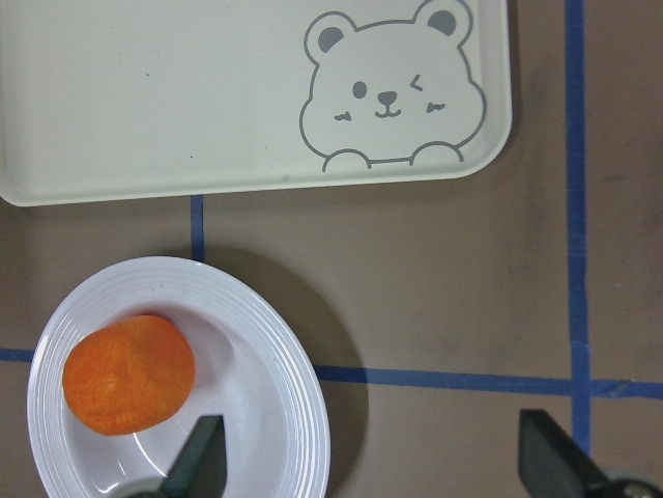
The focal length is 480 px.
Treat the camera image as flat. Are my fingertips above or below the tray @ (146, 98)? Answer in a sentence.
In the camera image, the fingertips are below the tray @ (146, 98).
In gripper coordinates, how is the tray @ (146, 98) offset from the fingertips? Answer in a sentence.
From the current fingertip position, the tray @ (146, 98) is reached by moving 14.4 cm left, 14.7 cm up and 18.9 cm forward.
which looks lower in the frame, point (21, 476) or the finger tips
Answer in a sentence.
Point (21, 476) is lower in the frame.
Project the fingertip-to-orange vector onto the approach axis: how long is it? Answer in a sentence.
Moving straight along its axis, the tool tip reaches the level of the orange after 11.2 cm.
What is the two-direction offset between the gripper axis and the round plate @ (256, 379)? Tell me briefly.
It's 6.3 cm left and 4.0 cm down.
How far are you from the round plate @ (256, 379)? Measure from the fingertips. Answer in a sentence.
The gap from the gripper tips to the round plate is around 16.7 cm.
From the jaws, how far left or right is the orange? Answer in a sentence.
Lining my fingers up with the orange takes a sideways move of 12.9 cm left.
